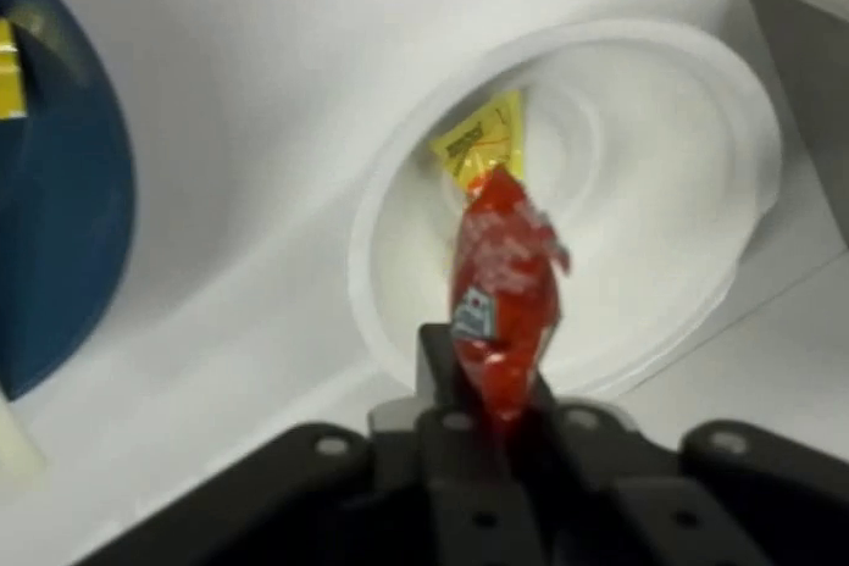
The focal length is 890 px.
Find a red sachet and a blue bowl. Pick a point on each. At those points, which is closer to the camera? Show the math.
Red sachet: at (504, 301), depth ≈ 16.0 cm
Blue bowl: at (10, 189), depth ≈ 29.9 cm
Compare the depths: 16.0 < 29.9
Closer to the camera: red sachet
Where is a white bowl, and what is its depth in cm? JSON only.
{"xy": [650, 122], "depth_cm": 31.9}
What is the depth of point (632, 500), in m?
0.101
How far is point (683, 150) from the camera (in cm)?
31.4
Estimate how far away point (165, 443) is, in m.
0.391
